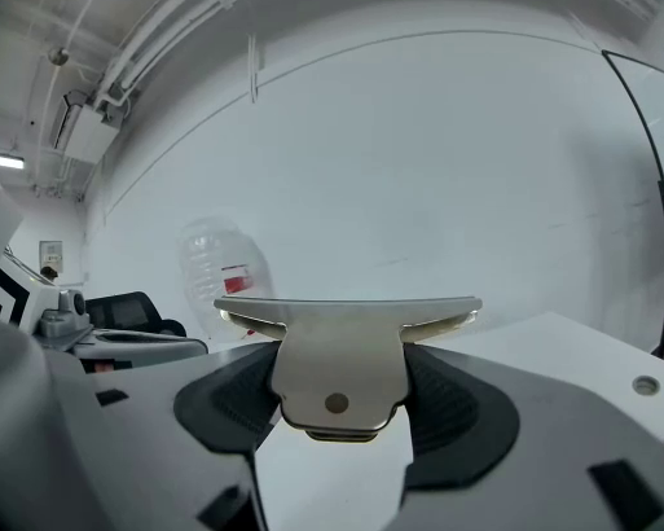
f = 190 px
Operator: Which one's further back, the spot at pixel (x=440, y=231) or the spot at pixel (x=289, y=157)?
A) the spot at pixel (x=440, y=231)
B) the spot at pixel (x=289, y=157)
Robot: B
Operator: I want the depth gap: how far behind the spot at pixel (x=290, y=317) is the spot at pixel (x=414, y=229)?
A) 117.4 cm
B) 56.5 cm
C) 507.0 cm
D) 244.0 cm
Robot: B
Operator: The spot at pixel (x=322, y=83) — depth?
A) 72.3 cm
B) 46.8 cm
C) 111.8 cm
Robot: A
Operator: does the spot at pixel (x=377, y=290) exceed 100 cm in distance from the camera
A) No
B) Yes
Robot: A
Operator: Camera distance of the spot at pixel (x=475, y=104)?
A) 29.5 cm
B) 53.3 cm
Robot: B
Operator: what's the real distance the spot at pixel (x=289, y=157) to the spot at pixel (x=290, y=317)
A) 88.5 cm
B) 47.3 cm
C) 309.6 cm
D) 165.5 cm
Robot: A
